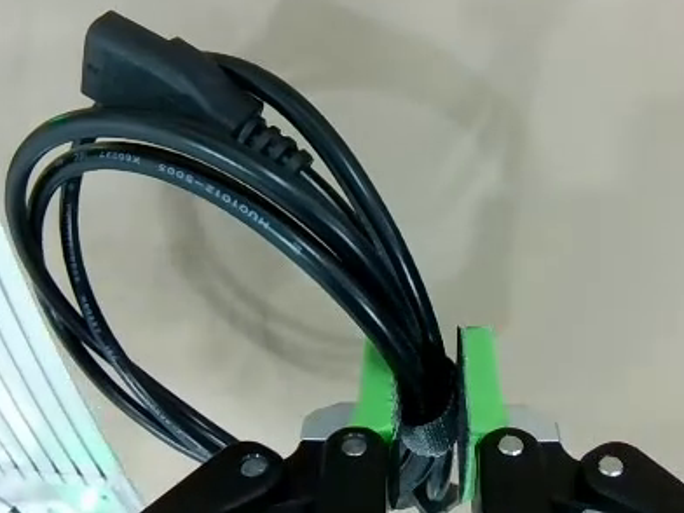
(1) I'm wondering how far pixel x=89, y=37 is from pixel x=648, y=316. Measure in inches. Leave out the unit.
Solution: 9.2
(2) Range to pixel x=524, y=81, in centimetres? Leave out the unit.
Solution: 20.5
